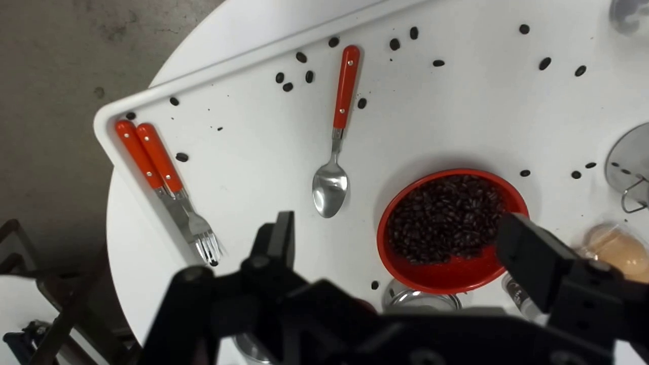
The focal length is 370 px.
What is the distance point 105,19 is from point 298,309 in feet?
4.172

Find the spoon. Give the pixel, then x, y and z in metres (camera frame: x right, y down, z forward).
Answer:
[340, 119], at (0.019, -0.068, 0.407)

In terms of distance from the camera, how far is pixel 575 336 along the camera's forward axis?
83mm

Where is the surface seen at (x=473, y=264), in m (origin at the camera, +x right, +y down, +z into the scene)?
(0.179, 0.098, 0.446)

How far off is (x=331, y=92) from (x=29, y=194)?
139.7 cm

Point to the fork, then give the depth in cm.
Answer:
[169, 175], 43.8 cm

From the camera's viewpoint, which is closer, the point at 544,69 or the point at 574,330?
the point at 574,330

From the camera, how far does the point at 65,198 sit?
1.324m

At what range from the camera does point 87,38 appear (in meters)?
1.101

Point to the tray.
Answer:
(263,146)

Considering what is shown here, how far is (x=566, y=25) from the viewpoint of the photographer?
368 mm

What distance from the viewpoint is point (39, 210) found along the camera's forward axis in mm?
1341

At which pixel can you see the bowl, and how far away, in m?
(454, 274), 0.451 m

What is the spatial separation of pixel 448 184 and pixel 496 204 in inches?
2.36

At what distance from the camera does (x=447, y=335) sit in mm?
90

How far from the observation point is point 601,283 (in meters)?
0.108

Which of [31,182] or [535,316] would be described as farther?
[31,182]

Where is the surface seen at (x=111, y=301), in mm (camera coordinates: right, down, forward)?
(-808, 456, 1422)

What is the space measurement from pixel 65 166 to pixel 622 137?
1482mm

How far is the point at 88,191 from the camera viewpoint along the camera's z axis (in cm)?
131.2

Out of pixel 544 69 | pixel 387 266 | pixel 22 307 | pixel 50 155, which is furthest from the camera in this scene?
pixel 50 155
